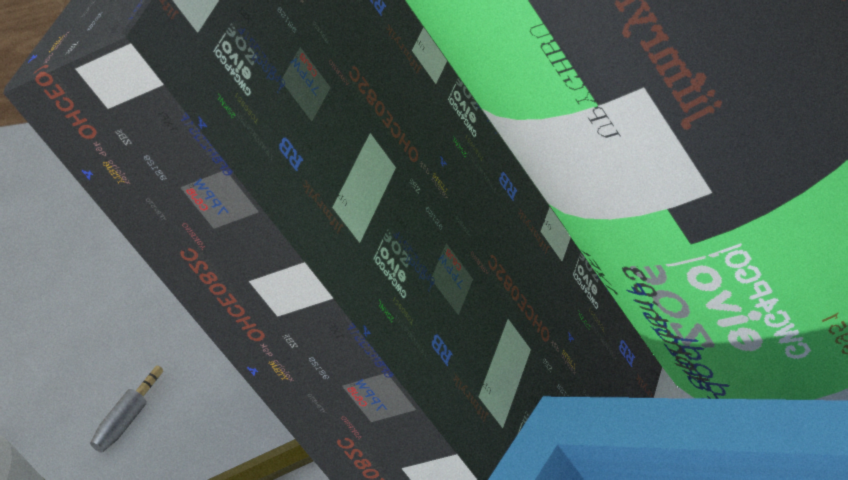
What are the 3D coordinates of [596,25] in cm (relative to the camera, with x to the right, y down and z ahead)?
(3.1, -3.9, 34.3)

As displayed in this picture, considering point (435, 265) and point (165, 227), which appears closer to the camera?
point (165, 227)

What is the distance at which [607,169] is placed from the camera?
36.4cm

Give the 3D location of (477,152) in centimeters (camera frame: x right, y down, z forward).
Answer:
(1.3, -2.1, 45.2)

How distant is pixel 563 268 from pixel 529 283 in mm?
18

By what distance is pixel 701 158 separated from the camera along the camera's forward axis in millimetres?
357

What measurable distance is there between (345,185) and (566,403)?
71 mm

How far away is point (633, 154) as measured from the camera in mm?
359

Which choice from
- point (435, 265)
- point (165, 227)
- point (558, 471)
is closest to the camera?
point (558, 471)

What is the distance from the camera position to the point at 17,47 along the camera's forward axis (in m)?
2.931

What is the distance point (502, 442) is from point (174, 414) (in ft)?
0.784

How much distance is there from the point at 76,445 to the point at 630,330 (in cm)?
25.6

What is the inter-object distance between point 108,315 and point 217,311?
34.7cm

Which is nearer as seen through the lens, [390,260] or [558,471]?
[558,471]

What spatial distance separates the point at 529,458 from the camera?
1.199 feet

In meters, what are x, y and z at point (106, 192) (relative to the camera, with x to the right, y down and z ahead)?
(-0.066, -0.010, 0.390)

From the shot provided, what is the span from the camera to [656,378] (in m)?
0.494

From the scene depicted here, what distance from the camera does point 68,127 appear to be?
38.1cm

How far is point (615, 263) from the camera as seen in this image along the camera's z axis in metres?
0.387

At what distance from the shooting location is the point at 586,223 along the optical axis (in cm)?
38.3

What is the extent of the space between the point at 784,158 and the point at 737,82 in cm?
1.9

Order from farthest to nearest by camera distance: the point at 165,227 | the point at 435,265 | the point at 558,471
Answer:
the point at 435,265 > the point at 165,227 > the point at 558,471
